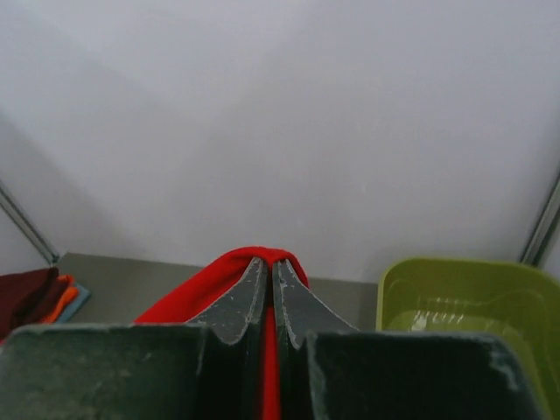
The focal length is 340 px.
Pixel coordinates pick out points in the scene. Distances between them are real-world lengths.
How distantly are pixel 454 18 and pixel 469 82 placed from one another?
8.9 cm

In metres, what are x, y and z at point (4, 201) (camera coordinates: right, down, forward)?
(-0.717, -0.029, 0.883)

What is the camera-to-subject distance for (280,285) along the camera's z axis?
10.4 cm

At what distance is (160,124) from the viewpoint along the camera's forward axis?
642 millimetres

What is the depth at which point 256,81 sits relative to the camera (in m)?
0.543

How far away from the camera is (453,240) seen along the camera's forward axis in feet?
2.149

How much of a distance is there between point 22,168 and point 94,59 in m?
0.414

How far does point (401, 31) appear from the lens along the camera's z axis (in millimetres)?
451

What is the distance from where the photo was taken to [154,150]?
686mm

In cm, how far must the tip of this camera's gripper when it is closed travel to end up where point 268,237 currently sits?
62.2

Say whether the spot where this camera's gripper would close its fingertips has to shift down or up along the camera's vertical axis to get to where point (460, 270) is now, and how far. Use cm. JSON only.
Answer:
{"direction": "down", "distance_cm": 8.3}

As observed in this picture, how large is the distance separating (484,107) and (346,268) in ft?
1.382

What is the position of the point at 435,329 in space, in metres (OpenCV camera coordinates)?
(0.300, 0.225, 0.656)

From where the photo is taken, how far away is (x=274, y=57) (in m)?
0.512

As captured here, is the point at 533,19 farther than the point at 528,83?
No

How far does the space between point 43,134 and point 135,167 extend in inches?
8.42

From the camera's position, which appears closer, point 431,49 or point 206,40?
point 431,49

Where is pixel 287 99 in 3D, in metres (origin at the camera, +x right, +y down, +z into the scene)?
(0.012, -0.183, 0.551)

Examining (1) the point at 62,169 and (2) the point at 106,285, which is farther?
(2) the point at 106,285

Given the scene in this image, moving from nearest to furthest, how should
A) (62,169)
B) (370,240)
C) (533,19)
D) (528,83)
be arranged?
(533,19), (528,83), (370,240), (62,169)

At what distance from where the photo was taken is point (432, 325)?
66.5 cm

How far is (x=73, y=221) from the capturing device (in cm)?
90.9

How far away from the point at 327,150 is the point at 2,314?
74.8 centimetres

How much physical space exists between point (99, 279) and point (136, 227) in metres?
0.190

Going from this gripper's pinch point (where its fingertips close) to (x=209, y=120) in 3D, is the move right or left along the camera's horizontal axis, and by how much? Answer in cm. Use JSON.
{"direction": "left", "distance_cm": 12.2}

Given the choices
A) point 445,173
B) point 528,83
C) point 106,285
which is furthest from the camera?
point 106,285

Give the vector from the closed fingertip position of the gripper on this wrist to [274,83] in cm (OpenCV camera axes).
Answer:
(-0.5, -22.4, 38.9)
